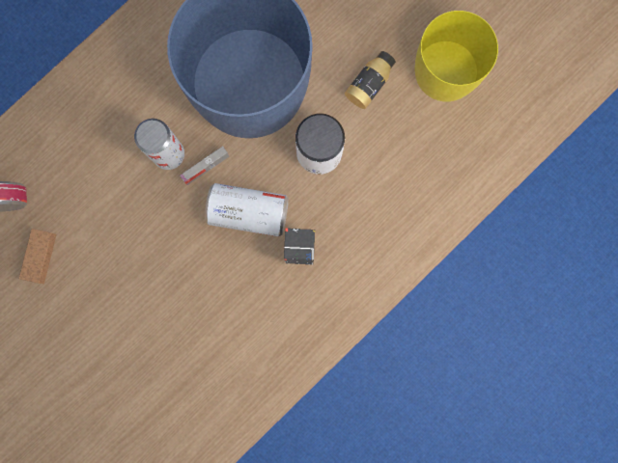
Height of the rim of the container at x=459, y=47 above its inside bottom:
11.1 cm
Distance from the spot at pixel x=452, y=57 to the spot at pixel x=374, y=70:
14.3 cm
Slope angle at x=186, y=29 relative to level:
88°
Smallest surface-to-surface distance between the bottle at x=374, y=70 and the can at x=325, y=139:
6.1 cm
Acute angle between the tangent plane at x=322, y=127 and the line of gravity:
90°
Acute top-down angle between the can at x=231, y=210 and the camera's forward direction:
81°
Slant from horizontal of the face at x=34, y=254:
0°
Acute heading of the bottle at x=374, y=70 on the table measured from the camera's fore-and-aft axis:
36°
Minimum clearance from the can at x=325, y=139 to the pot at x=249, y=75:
2.4 cm
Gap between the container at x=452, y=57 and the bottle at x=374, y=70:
3.1 cm
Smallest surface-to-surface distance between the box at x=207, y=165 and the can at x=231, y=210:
3.0 cm
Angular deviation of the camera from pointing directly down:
6°
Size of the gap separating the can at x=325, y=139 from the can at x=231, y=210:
5.5 cm
